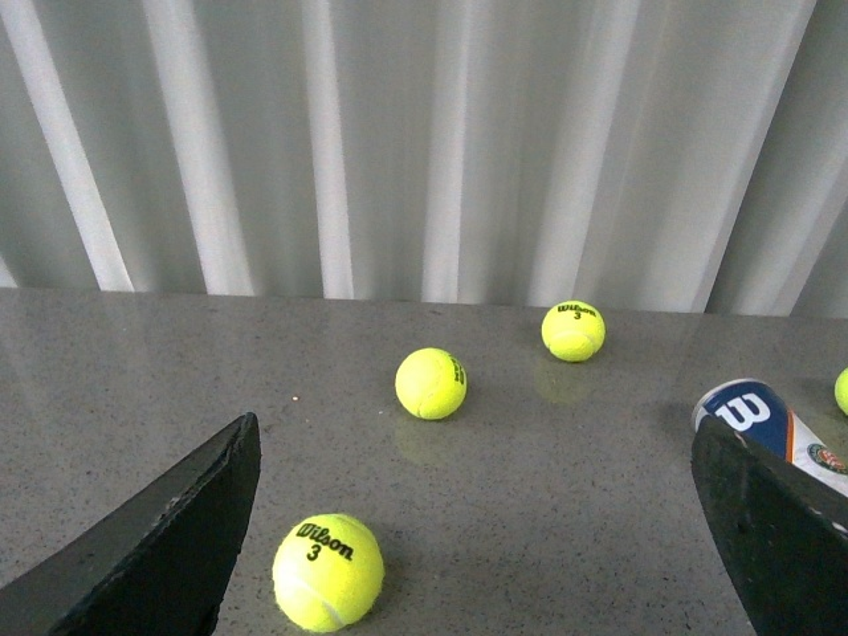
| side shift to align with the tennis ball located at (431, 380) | 1 mm left |
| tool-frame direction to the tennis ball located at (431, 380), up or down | down |
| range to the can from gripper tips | 381 mm |
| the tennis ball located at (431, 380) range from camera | 475 mm |
